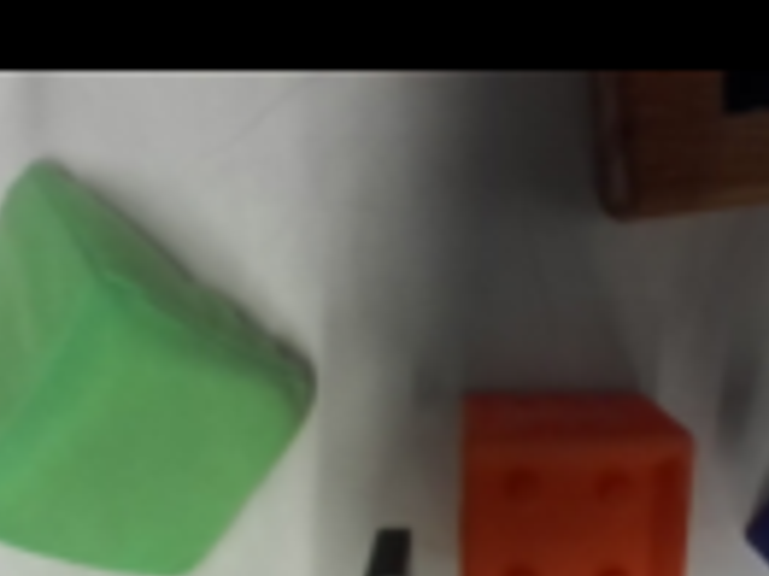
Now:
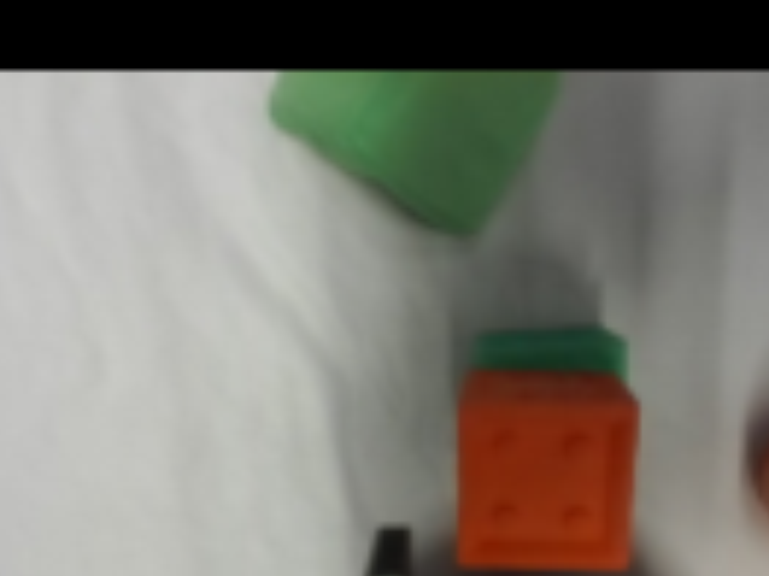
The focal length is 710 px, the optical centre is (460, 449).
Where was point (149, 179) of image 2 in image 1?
out of view
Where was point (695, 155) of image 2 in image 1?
hidden
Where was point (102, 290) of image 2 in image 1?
out of view
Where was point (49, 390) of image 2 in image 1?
out of view
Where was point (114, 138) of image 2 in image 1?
out of view
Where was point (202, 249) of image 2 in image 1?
out of view
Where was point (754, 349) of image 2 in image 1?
out of view
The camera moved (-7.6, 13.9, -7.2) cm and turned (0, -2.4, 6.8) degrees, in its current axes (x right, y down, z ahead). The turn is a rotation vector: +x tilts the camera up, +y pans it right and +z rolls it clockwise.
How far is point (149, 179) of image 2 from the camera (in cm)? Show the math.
Same point in image 1: out of view, so can't triangulate
Estimated depth ≈ 29.9 cm
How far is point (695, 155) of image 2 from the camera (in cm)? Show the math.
Same point in image 1: hidden, so can't triangulate
Estimated depth ≈ 29.5 cm
